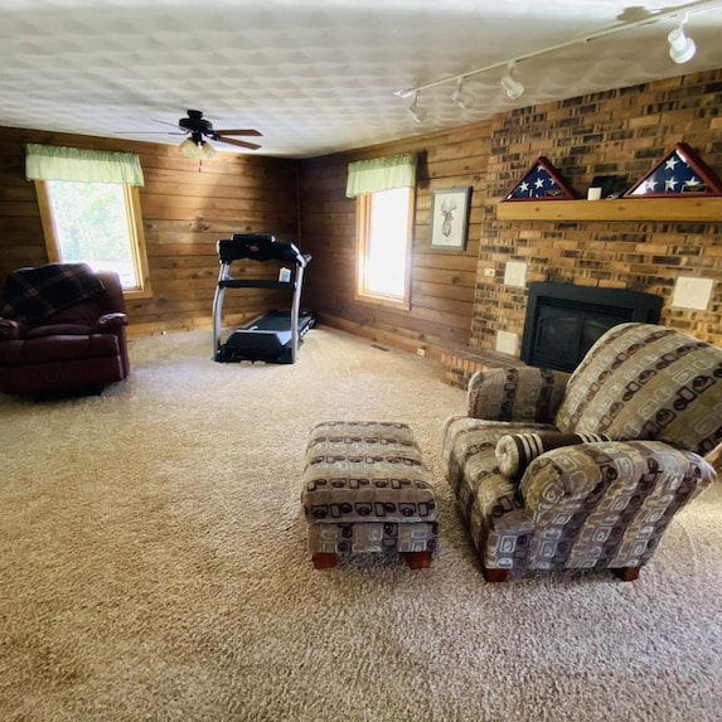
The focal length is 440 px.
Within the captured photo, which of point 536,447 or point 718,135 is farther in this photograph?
point 718,135

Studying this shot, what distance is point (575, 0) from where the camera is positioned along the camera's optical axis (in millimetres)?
1839

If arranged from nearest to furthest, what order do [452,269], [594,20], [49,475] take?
[594,20]
[49,475]
[452,269]

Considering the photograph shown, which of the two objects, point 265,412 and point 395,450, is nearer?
point 395,450

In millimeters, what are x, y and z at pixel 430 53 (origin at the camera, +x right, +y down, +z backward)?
(377, -1668, -2430)

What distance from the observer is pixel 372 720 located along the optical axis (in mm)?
1254

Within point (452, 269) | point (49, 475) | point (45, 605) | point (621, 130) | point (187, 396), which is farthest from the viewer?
point (452, 269)

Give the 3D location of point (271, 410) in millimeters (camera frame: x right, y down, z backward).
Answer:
(-681, 376, -3356)

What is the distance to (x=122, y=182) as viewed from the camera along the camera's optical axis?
16.0 feet

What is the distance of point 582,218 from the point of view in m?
3.12

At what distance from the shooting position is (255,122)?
408 cm

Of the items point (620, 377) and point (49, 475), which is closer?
point (620, 377)

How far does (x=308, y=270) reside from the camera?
6.45 m

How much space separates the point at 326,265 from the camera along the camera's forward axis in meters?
6.08

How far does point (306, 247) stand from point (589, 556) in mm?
5474

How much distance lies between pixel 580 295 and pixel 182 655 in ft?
10.5

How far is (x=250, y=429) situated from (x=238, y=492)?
2.52 feet

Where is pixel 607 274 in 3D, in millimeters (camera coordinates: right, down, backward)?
(1749, -613, -3135)

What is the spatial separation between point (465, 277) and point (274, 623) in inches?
138

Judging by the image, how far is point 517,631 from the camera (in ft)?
5.08

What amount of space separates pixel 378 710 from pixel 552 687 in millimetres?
553

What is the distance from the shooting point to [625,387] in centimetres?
181

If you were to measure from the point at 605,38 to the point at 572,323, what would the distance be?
5.90 ft
